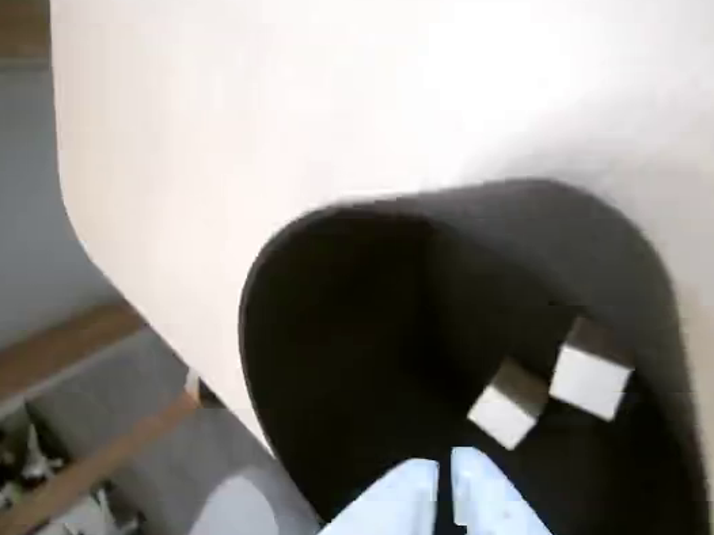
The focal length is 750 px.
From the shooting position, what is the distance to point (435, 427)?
0.941ft

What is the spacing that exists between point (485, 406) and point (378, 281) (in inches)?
2.37

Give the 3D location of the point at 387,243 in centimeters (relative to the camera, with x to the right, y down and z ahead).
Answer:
(1.0, -0.8, 25.2)

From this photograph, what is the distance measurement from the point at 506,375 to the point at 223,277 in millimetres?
170

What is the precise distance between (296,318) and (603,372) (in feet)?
0.317

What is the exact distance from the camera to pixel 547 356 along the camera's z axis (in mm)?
269

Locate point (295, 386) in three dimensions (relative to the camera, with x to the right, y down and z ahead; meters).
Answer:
(-0.020, 0.037, 0.229)

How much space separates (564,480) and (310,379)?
10.3cm

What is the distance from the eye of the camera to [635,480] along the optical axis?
227mm

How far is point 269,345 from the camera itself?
0.683 ft

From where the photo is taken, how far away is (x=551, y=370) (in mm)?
269

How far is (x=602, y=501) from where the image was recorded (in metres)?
0.236

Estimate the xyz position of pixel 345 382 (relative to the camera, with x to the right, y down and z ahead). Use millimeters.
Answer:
(-4, 40, 257)

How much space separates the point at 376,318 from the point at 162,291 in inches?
8.11

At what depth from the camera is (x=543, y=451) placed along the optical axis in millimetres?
273

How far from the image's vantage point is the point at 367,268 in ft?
0.811

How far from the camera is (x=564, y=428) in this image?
272 mm

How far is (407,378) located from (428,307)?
0.030 m
